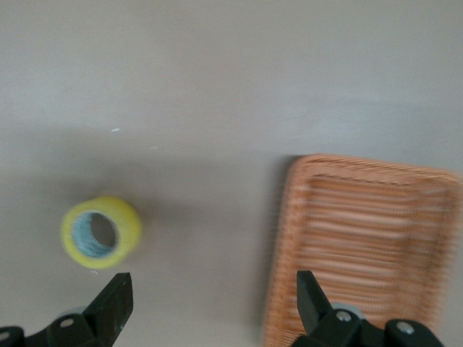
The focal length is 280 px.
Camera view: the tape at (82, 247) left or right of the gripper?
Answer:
Left
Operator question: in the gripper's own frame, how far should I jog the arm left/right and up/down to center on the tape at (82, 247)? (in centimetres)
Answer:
Left 23.1 centimetres / down 9.2 centimetres
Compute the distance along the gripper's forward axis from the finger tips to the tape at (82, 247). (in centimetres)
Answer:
28.1 centimetres
